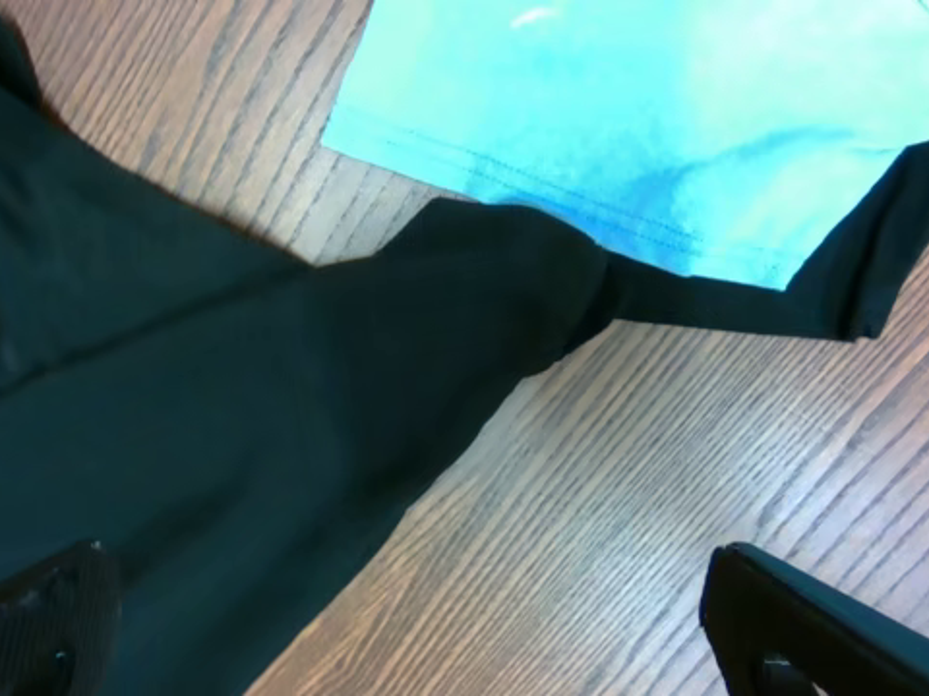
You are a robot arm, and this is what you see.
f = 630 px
the cloth seen at x=697, y=124 camera depth - 0.219m
in-hand camera vertical offset from the tool axis to the cloth seen at x=697, y=124 - Up: 0.051m
the cloth seen at x=697, y=124 lateral side vs the fingertips - Right
